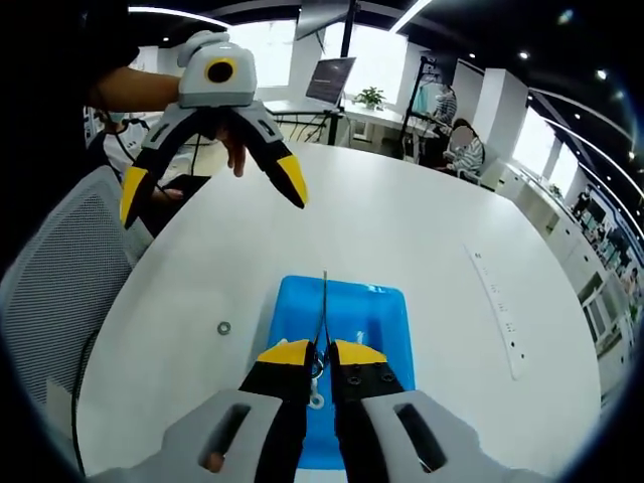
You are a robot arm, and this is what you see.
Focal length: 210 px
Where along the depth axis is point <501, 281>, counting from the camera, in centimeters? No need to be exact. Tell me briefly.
The scene depth at point <501, 281> is 31 cm.
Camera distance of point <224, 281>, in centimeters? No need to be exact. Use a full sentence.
Seen from the camera, point <224, 281> lies at a depth of 25 cm.
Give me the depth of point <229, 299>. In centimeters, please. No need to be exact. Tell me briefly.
The camera sees point <229, 299> at a depth of 23 cm.
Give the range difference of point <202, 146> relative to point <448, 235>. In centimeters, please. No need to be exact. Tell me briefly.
The extra depth of point <202, 146> over point <448, 235> is 230 cm.
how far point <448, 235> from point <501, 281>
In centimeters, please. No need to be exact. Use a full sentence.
Taking depth into account, point <448, 235> and point <501, 281> are 15 cm apart.
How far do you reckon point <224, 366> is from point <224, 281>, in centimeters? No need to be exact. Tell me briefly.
The straight-line distance between point <224, 366> and point <224, 281> is 11 cm.
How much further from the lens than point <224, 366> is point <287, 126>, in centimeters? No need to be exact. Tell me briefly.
Depth-wise, point <287, 126> exceeds point <224, 366> by 344 cm.
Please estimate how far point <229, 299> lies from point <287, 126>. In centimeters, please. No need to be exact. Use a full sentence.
A straight line from point <229, 299> to point <287, 126> would be 417 cm long.
